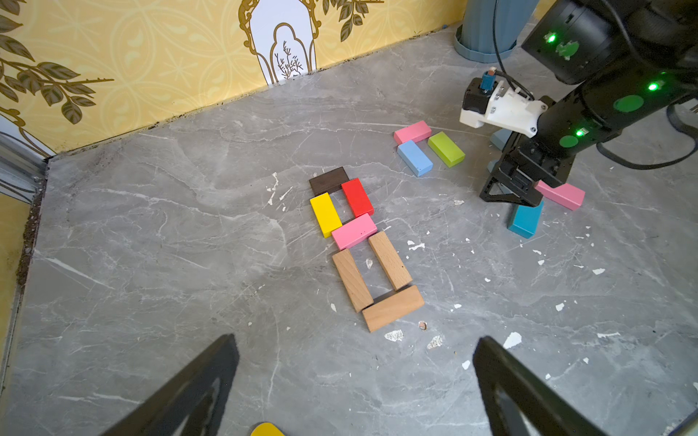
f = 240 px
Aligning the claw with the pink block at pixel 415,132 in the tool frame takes 11.3 cm to the right and 0.9 cm up.
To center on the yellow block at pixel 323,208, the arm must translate left.
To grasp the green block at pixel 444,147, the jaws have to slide right.
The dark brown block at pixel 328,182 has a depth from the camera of 38.6 cm.
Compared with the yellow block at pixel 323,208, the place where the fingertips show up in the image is lower.
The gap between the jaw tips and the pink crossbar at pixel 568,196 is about 41.4 cm.
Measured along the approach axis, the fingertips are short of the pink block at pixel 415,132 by 37.7 cm.
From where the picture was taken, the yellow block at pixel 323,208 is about 36.5 cm away.
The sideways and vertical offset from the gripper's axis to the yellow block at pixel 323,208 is 4.1 cm to the left and 7.4 cm down.
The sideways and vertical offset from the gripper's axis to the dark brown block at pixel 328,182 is 3.6 cm to the left and 5.0 cm down.
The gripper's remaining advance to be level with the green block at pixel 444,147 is 34.9 cm.
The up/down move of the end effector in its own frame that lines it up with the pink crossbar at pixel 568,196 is 5.5 cm down.
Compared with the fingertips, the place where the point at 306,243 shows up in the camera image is higher.
